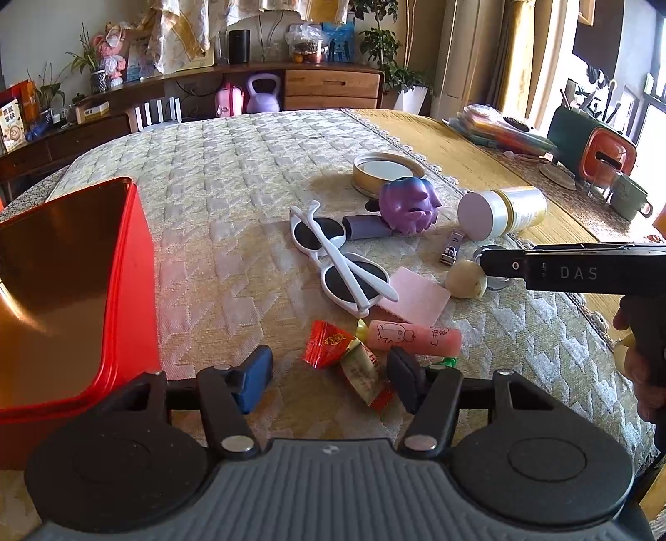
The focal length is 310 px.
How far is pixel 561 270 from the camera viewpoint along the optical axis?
0.412ft

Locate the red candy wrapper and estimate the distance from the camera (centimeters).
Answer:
(349, 358), 15.0 centimeters

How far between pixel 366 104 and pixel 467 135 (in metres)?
1.16

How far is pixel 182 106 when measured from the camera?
1484mm

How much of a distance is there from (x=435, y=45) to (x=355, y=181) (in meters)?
1.78

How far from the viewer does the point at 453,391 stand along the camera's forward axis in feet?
0.26

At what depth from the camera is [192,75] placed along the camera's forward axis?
4.026 feet

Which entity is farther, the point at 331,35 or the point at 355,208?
the point at 331,35

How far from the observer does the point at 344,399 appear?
0.493ft

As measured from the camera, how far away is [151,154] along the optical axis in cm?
37.0

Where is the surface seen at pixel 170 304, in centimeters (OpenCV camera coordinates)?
(-10.5, 1.8, 18.7)

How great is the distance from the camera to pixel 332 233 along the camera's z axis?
9.22 inches

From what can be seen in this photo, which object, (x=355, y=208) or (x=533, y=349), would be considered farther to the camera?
(x=355, y=208)

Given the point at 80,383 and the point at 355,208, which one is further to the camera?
the point at 355,208

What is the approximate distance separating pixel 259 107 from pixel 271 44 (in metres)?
0.49

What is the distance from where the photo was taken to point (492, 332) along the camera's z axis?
0.19 meters

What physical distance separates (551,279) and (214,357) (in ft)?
0.61

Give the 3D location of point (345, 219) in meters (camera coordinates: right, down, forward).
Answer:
(0.013, -0.045, 0.242)
